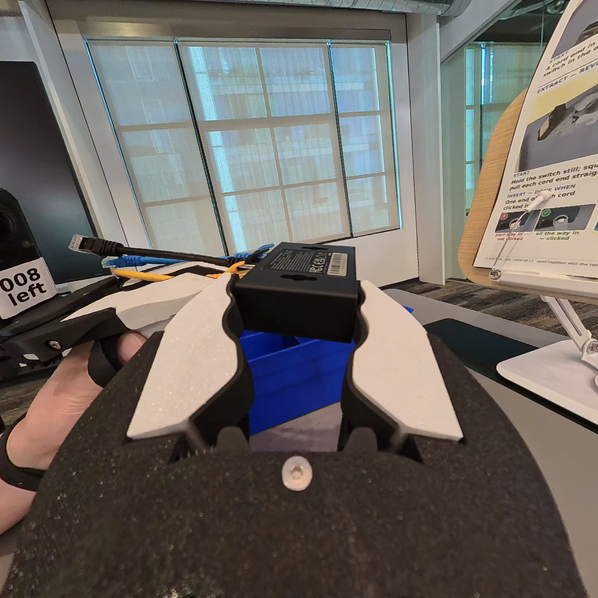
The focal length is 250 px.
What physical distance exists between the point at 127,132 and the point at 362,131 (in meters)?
2.471

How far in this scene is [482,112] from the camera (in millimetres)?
3392

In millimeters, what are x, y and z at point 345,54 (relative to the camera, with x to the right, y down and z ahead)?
(506, -2674, 2743)

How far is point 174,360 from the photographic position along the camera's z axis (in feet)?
0.252

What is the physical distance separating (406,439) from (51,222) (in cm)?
175.5

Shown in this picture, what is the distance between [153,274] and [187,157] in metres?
2.917

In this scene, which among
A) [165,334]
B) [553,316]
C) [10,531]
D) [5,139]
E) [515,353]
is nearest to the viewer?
[165,334]

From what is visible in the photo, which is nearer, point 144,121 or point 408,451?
point 408,451

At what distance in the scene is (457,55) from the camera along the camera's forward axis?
2650mm

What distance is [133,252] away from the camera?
186mm

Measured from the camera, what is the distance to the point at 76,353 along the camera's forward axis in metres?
0.163

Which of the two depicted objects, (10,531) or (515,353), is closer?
(10,531)

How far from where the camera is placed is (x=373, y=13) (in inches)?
104.98

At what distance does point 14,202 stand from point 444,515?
0.864 ft

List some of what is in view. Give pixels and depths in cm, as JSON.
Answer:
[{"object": "black switch", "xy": [302, 291], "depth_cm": 10.6}, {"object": "blue bin", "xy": [291, 362], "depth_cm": 28.4}]

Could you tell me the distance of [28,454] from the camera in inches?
6.62

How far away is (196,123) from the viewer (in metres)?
2.473

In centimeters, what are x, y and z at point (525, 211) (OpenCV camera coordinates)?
(23.9, -9.2, 26.5)
